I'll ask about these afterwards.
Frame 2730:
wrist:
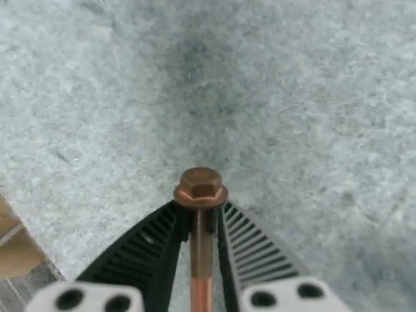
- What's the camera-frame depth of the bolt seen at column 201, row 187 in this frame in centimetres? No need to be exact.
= 12
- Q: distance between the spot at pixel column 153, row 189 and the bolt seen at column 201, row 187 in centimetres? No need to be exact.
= 9
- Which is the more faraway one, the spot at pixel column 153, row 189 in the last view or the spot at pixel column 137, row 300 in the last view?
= spot at pixel column 153, row 189 in the last view
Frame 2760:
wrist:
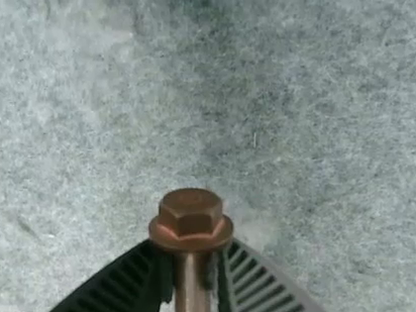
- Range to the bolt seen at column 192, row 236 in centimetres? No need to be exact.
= 12
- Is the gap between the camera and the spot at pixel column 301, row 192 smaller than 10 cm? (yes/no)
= No
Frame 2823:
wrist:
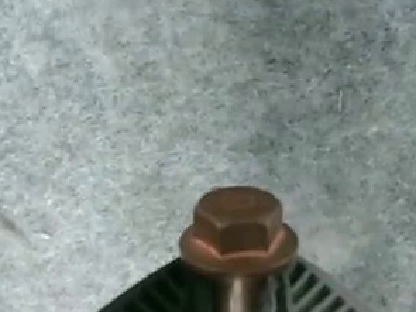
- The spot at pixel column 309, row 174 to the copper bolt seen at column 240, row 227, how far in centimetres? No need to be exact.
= 8
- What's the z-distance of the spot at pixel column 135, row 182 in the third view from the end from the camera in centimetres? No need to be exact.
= 20
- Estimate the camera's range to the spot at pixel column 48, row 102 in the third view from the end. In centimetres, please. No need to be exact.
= 22
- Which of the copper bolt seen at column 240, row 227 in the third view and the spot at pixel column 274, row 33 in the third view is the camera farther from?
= spot at pixel column 274, row 33 in the third view
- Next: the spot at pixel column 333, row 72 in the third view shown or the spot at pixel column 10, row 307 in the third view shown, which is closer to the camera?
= spot at pixel column 333, row 72 in the third view shown
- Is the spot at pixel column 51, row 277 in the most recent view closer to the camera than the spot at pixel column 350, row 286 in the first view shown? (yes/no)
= No
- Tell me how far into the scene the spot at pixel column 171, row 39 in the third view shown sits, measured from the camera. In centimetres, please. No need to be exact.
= 19
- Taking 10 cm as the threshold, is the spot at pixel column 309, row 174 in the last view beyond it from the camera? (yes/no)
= Yes
